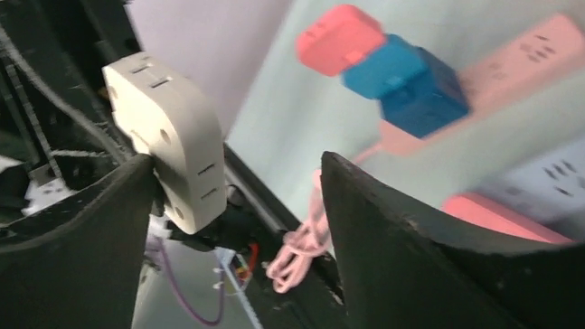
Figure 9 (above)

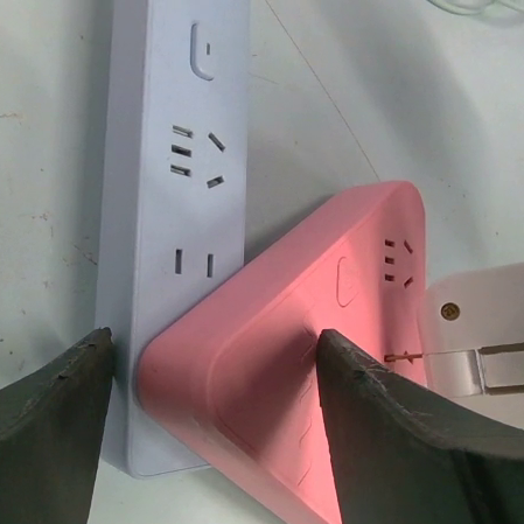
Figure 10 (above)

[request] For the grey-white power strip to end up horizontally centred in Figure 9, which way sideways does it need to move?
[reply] Left.
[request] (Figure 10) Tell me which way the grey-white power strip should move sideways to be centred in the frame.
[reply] Right.
